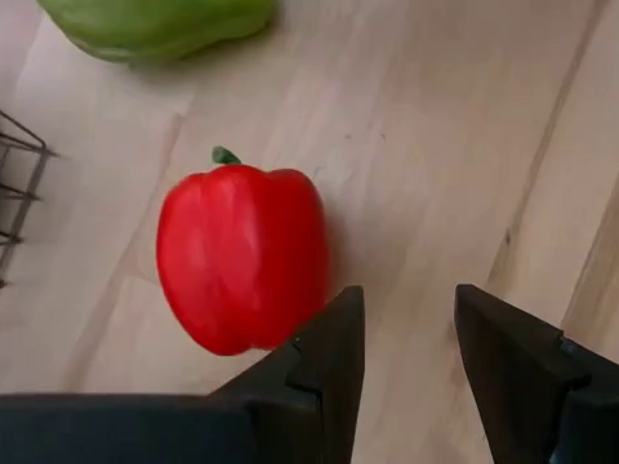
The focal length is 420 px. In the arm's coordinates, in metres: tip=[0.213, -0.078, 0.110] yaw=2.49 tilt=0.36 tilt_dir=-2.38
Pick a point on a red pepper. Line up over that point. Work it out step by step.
Red pepper: at (240, 240)
Going straight down, the gripper lands at: (374, 273)
Offset right in the image ≈ -0.057 m
Offset up in the image ≈ 0.018 m
Image right, in the arm's axes = (cos(yaw), sin(yaw)) = (cos(2.49), sin(2.49)) = (-0.795, 0.606)
Image up, in the arm's axes = (-sin(yaw), cos(yaw)) = (-0.606, -0.795)
Move = offset right · image right + offset up · image up = -0.057 · (-0.795, 0.606) + 0.018 · (-0.606, -0.795) = (0.034, -0.049) m
Target = tip + move = (0.213, -0.078) + (0.034, -0.049) = (0.247, -0.127) m
Length of the move = √(0.034² + (-0.049)²) = 0.060 m
Lined up before moving (within 0.02 m)? 0.060 ≥ 0.02, so no
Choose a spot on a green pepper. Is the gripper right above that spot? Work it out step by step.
Green pepper: at (128, 31)
Going straight down, the gripper lands at: (374, 273)
Offset right in the image ≈ -0.113 m
Offset up in the image ≈ 0.112 m
Image right, in the arm's axes = (cos(yaw), sin(yaw)) = (cos(2.49), sin(2.49)) = (-0.795, 0.606)
Image up, in the arm's axes = (-sin(yaw), cos(yaw)) = (-0.606, -0.795)
Move = offset right · image right + offset up · image up = -0.113 · (-0.795, 0.606) + 0.112 · (-0.606, -0.795) = (0.022, -0.158) m
Target = tip + move = (0.213, -0.078) + (0.022, -0.158) = (0.235, -0.236) m
Length of the move = √(0.022² + (-0.158)²) = 0.160 m
Lined up (within 0.02 m)? 0.160 ≥ 0.02, so no
